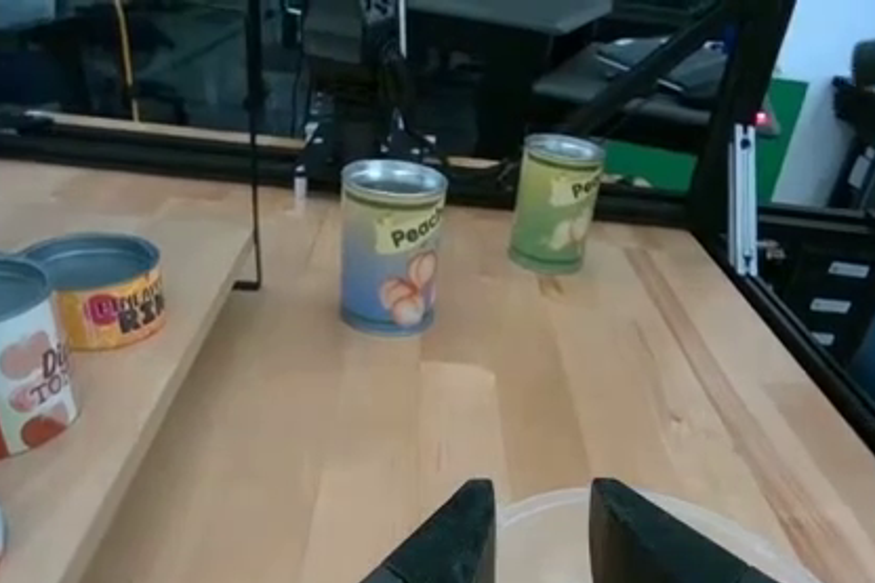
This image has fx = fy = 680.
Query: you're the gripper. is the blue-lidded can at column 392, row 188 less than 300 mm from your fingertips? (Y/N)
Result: N
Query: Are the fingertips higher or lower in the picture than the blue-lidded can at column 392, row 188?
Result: lower
